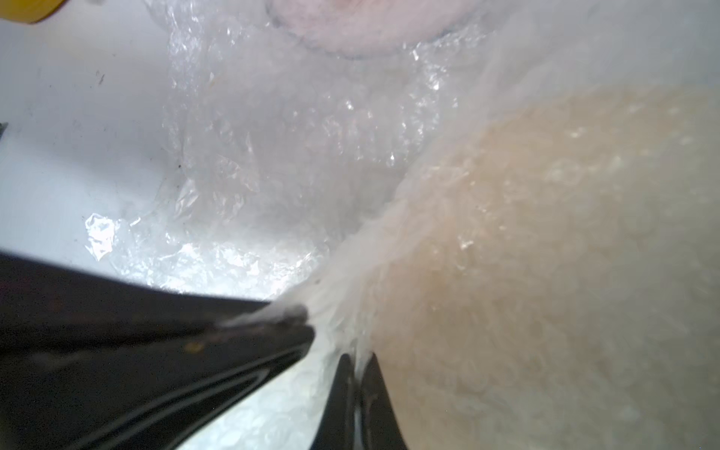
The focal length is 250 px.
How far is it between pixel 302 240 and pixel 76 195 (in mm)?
218

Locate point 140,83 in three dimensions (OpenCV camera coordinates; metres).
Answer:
(-0.185, -0.110, 0.215)

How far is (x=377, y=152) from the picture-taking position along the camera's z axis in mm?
149

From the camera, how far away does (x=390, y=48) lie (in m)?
0.15

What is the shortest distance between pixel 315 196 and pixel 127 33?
0.24 metres

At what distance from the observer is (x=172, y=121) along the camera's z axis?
0.650 feet

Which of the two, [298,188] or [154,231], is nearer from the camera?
[298,188]

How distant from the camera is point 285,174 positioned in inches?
6.47

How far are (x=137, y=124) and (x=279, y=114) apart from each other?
0.441 ft

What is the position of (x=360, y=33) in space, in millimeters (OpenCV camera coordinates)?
(2, -111, 159)

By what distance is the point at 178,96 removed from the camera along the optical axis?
0.20 meters

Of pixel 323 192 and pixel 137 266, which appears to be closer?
pixel 323 192

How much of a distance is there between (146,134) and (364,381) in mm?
242

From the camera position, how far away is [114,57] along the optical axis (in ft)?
0.75

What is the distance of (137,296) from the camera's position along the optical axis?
51 millimetres

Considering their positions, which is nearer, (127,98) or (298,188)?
(298,188)

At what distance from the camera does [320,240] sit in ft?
0.50
